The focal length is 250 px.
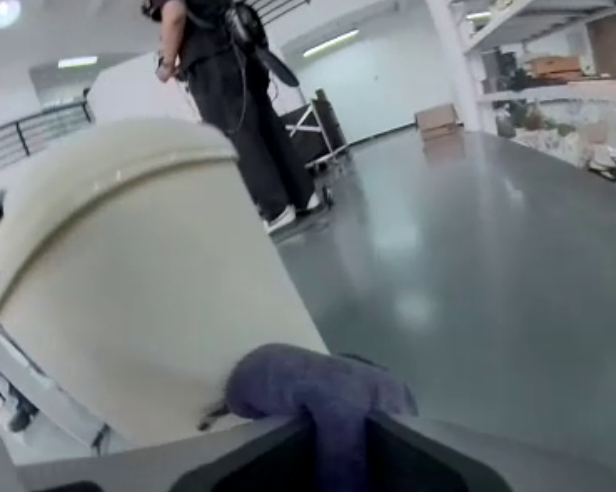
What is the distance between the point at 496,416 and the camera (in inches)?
8.41

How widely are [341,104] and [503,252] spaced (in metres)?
5.626

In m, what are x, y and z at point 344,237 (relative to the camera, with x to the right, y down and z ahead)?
(0.140, -0.034, 0.961)

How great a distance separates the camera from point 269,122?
1308 millimetres

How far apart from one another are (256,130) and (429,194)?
901mm

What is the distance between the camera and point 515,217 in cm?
56.8

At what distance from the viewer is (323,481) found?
0.266ft

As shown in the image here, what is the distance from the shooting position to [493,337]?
31.4cm

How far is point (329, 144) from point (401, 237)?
6.983 feet

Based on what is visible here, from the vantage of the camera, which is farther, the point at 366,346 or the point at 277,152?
the point at 277,152

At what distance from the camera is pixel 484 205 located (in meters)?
0.700

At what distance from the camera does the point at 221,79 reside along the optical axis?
112.1cm

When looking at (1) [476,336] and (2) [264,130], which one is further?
(2) [264,130]

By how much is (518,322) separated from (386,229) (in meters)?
0.580

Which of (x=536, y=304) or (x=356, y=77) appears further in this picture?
(x=356, y=77)

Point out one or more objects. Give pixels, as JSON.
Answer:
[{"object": "cloth", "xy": [313, 396]}]

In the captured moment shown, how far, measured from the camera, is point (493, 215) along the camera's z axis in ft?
2.056

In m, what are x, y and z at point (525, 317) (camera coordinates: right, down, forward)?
(0.355, 0.107, 0.312)
